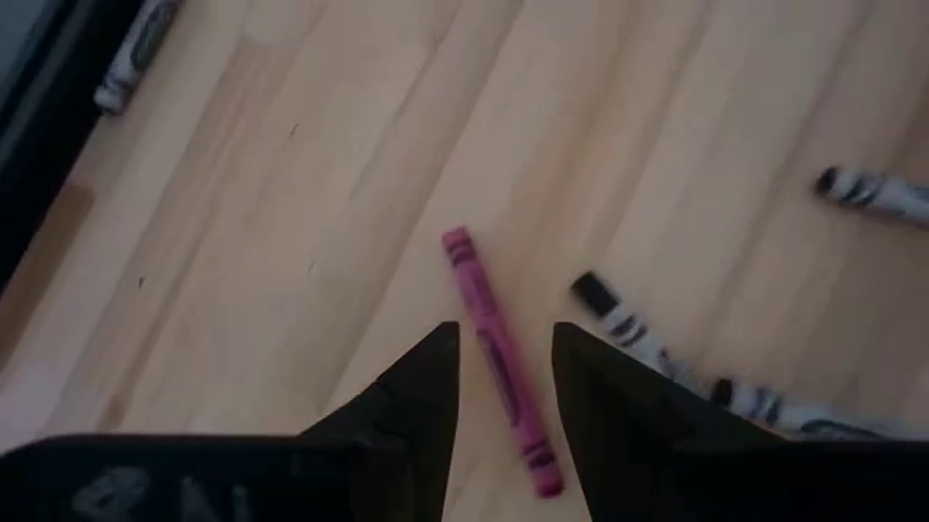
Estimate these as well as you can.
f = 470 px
Which way is the silvery-grey crayon at pixel (x=849, y=186), left or right of the gripper jaws?
=> right
How far off is the silvery-grey crayon at pixel (x=849, y=186) from whoever took this picture? (in cm)
=> 12.6
In the hand cam, gripper up or down to aim squarely at the magenta crayon at pixel (x=501, y=350)?
=> down
